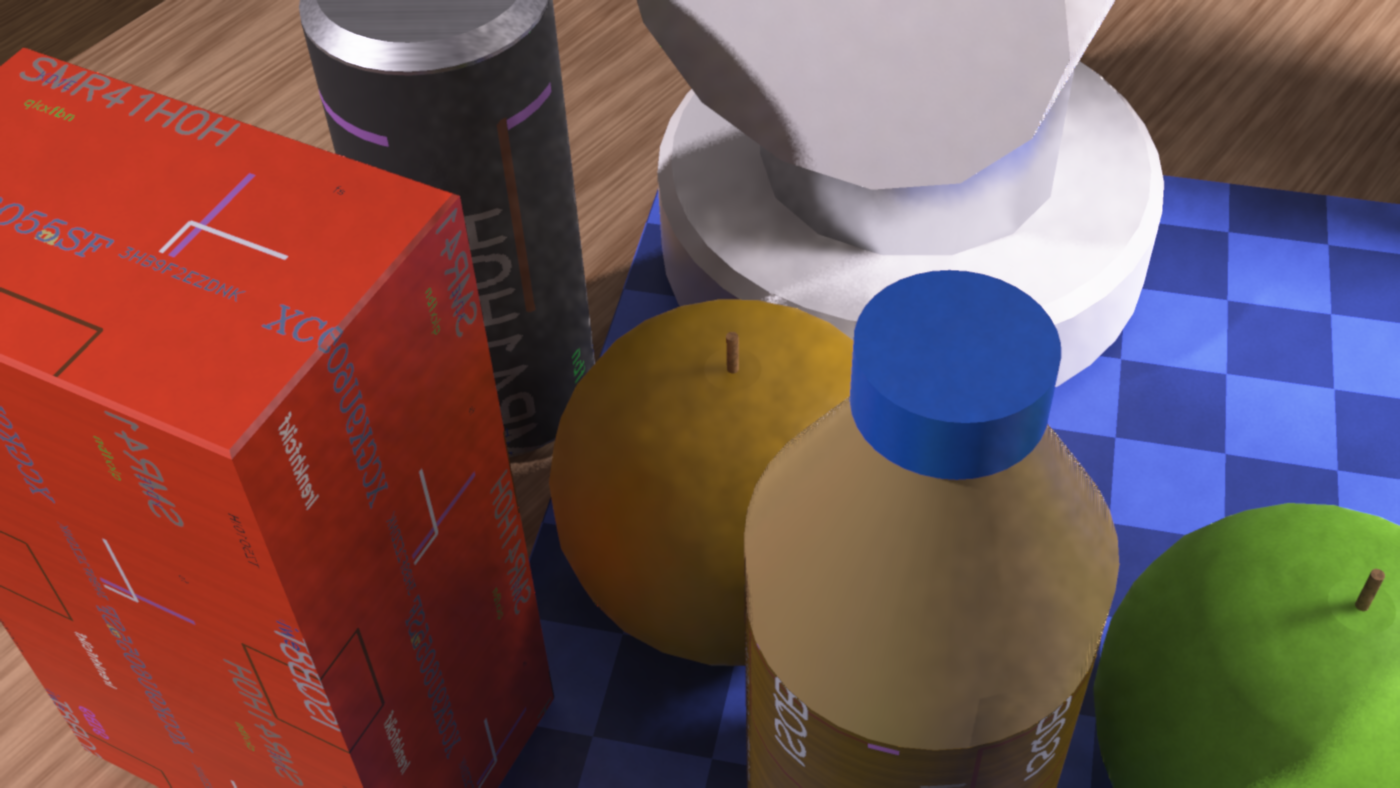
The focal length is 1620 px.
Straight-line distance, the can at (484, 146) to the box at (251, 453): 0.132 meters.
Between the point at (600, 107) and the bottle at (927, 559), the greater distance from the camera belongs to the point at (600, 107).
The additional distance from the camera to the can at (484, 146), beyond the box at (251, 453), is 0.115 meters.
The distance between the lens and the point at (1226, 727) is 0.297 meters.
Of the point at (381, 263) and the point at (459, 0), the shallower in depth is the point at (381, 263).
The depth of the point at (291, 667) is 0.272 meters.
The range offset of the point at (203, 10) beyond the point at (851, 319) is 0.151 meters.
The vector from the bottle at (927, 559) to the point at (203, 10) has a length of 0.408 meters.
